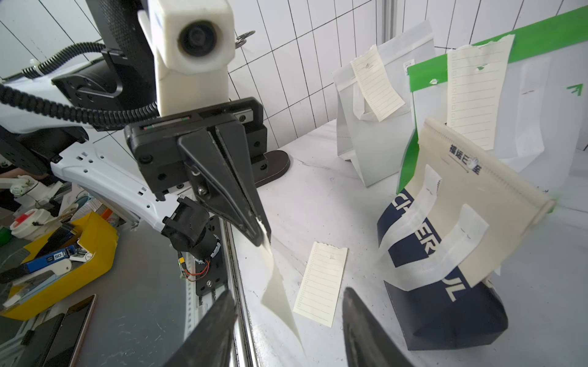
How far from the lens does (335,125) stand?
0.716m

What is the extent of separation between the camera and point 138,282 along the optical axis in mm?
517

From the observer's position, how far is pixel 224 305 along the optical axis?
82 mm

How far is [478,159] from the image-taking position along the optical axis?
0.501ft

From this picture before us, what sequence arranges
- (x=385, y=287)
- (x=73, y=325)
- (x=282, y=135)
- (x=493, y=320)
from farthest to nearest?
(x=282, y=135) > (x=73, y=325) > (x=385, y=287) > (x=493, y=320)

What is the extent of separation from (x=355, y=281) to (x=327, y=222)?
0.132m

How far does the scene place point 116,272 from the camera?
1.851 feet

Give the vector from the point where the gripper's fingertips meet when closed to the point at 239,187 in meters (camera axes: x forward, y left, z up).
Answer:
(0.035, 0.030, 0.048)

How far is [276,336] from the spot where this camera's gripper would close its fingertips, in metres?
0.317

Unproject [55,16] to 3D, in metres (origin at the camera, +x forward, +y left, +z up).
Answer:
(0.419, 0.469, 0.320)

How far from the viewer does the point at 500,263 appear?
14.5cm

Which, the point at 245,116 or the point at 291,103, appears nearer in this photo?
the point at 245,116

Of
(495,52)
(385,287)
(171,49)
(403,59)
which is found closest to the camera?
(171,49)

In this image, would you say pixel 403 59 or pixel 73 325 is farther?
pixel 73 325

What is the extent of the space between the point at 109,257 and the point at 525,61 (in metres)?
0.929

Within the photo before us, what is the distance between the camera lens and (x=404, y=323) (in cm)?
26.3

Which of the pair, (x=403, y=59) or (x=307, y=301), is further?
(x=403, y=59)

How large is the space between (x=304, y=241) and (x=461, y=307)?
0.283 metres

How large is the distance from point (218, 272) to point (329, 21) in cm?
72.1

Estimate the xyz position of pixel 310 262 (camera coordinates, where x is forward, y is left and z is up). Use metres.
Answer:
(0.411, -0.049, -0.148)

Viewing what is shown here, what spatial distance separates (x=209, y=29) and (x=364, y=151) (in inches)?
16.36

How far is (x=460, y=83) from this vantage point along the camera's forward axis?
0.271 meters

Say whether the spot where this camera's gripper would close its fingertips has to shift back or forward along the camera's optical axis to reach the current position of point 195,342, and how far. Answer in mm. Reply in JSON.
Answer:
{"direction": "back", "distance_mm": 31}

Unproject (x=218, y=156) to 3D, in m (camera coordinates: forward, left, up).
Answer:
(0.133, 0.043, 0.016)

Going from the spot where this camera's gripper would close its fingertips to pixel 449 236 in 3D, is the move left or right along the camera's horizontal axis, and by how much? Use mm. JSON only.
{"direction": "right", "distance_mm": 150}

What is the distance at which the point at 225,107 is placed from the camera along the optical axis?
0.167 m

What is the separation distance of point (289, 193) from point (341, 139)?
19.2 cm
